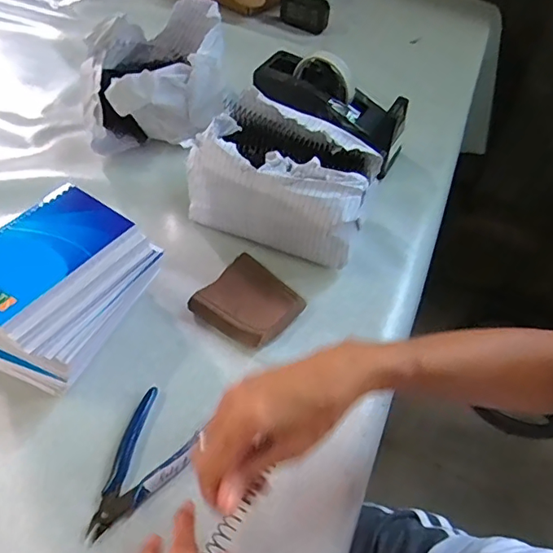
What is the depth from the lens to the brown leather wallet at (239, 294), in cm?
49.4
